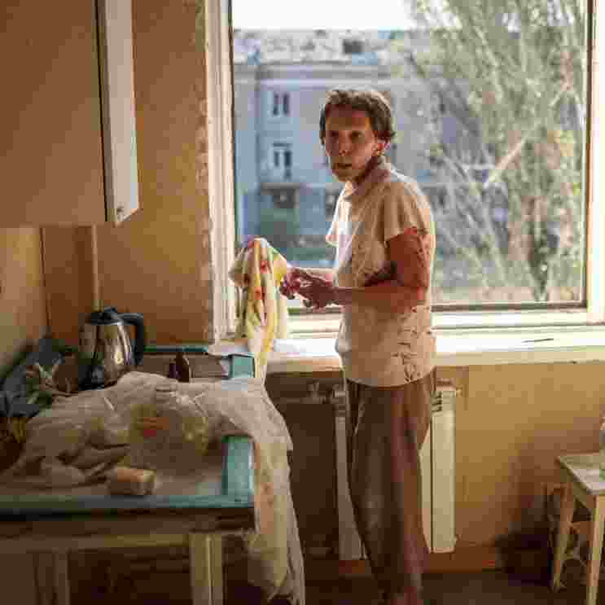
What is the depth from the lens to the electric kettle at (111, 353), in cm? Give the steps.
Edge pixels: (107, 307), (107, 386)
Real size across the line of sight ≈ 18.9 cm
Size in pixels = 386 - 307 = 79 px
Focal length ≈ 970 px
Depth = focal length * real size / size in pixels = 970 * 18.9 / 79 = 232.1 cm
